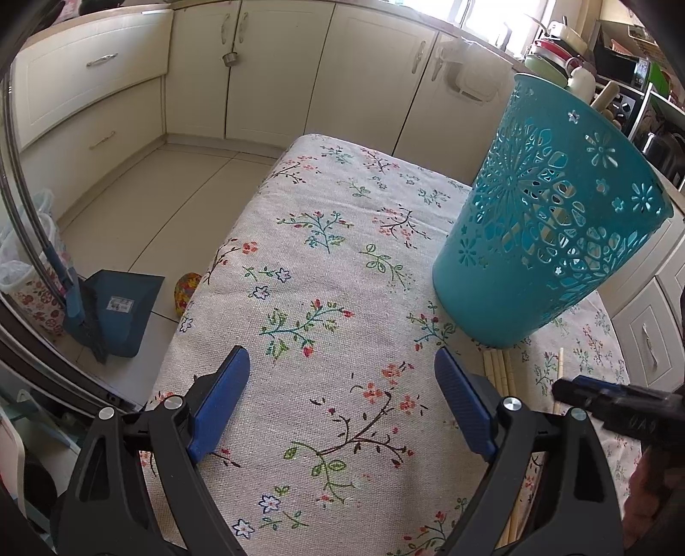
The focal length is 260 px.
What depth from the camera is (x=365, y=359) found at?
0.460 ft

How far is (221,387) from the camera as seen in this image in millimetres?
82

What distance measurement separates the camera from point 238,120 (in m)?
0.92

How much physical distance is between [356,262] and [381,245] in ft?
0.10

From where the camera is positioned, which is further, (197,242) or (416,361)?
(197,242)

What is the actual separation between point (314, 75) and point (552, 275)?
101.4 centimetres

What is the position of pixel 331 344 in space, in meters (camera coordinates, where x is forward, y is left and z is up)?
(0.140, 0.006, -0.036)

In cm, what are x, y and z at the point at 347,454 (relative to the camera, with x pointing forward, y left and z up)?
(10.4, -0.3, -8.3)

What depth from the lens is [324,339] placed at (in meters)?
0.14

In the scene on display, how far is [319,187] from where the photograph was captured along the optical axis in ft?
0.75

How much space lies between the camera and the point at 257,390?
114 millimetres

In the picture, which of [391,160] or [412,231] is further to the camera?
[391,160]

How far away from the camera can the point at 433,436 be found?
118mm

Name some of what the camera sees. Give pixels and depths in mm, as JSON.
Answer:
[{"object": "basket", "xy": [544, 223], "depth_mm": 98}]

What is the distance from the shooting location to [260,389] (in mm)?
115

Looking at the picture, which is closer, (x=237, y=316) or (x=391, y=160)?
(x=237, y=316)

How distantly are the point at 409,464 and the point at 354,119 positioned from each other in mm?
1047

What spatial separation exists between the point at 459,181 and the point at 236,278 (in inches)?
43.48
